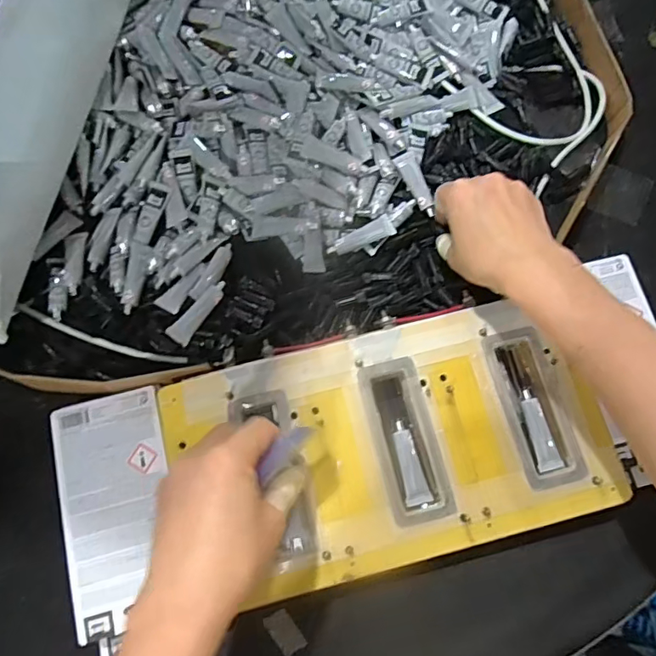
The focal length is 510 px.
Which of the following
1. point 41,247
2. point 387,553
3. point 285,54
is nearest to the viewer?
point 387,553

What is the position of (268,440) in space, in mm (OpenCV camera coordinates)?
(-36, 68, 308)

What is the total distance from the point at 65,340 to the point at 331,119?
0.293 m

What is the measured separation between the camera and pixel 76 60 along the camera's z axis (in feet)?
1.396

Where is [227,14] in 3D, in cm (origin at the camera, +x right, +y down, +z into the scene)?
(-9.5, -29.8, 48.5)

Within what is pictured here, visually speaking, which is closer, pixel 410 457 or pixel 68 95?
pixel 410 457

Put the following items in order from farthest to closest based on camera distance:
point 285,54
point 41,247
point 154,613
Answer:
1. point 285,54
2. point 41,247
3. point 154,613

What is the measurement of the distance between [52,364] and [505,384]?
35.7 cm

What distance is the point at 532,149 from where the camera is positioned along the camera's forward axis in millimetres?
466

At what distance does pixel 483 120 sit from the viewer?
0.467 m

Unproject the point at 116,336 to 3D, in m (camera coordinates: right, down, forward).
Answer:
(-0.169, 0.006, 0.410)

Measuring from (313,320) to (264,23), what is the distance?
0.919ft

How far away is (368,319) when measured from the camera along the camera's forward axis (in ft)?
1.347

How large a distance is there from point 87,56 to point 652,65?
516 mm

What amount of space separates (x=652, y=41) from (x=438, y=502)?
490 millimetres

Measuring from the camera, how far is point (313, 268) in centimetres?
43.0

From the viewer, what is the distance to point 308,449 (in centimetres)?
36.6

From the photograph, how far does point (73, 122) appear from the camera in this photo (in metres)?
0.431

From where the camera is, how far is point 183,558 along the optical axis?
249 millimetres

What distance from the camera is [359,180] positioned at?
1.448ft

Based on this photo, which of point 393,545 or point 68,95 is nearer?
point 393,545

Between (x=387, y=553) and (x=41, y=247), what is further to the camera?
(x=41, y=247)

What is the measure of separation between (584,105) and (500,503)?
374 millimetres
